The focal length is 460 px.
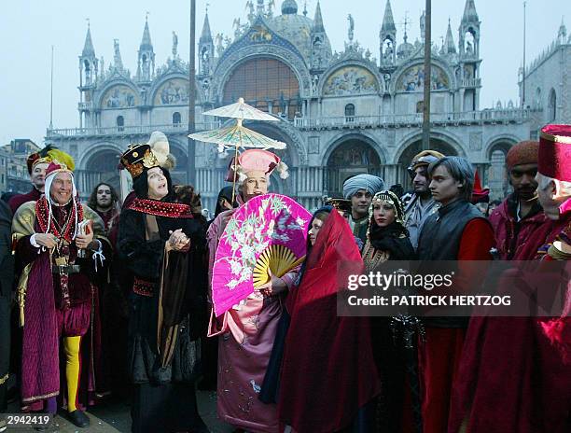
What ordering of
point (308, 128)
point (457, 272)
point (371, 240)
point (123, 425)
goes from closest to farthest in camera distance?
point (457, 272)
point (371, 240)
point (123, 425)
point (308, 128)

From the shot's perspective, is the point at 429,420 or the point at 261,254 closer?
the point at 429,420

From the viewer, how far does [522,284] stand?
2.11 metres

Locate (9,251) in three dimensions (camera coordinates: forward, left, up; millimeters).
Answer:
(3342, 1988, -252)

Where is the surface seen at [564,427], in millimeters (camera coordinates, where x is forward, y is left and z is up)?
(1946, -1170, -888)

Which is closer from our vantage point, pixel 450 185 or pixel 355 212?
pixel 450 185

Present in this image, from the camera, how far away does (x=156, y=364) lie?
3260 millimetres

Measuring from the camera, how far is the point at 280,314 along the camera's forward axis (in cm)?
339

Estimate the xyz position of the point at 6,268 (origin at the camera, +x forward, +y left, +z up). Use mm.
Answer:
(3303, 1985, -369)

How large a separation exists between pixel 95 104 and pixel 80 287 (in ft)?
103

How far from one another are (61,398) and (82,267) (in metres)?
1.08

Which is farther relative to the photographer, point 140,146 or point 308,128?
point 308,128

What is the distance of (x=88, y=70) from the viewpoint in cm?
3259

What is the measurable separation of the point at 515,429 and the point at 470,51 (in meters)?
27.3

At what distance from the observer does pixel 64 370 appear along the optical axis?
366 cm

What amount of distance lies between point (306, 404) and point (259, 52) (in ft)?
93.0

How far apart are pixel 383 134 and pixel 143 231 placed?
23139 mm

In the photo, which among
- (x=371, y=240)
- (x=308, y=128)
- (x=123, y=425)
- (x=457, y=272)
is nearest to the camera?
(x=457, y=272)

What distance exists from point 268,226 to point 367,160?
24.3 metres

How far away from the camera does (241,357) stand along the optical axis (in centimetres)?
332

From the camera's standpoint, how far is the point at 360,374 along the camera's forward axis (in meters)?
2.69

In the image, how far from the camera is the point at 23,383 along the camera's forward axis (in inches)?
134

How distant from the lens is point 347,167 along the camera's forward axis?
27.1 m
